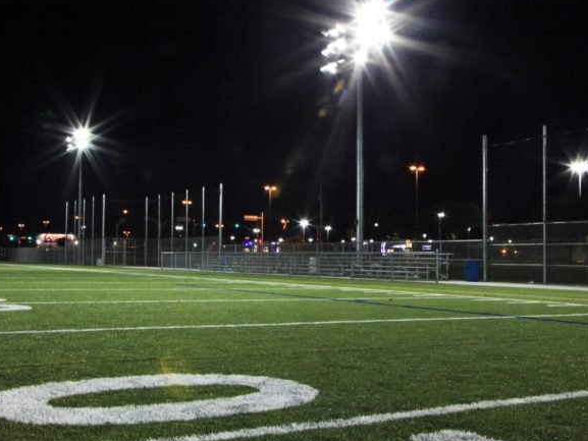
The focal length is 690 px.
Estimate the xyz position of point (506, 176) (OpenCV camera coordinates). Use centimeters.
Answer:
(803, -165, 2677)

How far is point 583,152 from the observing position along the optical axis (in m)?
26.6

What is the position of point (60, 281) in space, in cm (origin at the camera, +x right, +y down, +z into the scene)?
(-623, 163, 1814)

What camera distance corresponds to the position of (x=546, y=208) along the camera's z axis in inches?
912

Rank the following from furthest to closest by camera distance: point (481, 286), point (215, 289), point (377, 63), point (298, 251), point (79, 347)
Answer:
point (298, 251)
point (377, 63)
point (481, 286)
point (215, 289)
point (79, 347)

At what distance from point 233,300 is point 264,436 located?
8.71m

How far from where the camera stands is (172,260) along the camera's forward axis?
1562 inches

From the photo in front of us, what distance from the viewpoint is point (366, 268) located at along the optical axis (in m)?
25.6

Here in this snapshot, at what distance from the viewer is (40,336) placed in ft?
20.7

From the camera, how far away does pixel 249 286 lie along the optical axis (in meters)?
17.2

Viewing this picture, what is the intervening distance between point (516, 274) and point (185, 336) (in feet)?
62.4

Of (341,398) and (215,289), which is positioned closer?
(341,398)

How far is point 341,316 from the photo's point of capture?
9.00 m

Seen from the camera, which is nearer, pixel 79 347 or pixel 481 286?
pixel 79 347

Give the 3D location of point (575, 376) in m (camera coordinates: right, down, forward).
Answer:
(1.89, 1.05, 4.79)

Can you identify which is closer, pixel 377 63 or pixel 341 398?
pixel 341 398

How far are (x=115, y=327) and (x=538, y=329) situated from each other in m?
4.61

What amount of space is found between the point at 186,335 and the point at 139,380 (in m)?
2.36

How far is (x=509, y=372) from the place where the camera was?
488 centimetres

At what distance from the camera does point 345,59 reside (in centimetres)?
2496

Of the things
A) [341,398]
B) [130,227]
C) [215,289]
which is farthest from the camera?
[130,227]

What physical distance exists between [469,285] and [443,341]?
14.9m

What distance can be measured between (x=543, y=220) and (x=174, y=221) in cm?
2647
